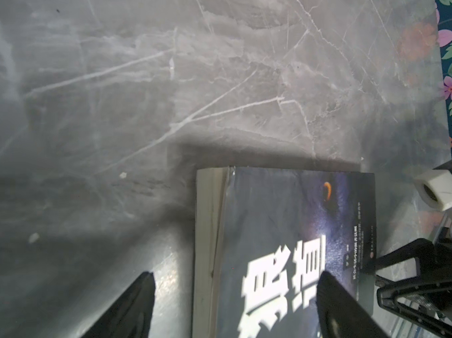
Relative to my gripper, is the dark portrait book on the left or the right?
right
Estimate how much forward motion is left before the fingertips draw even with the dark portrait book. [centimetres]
4.3 centimetres
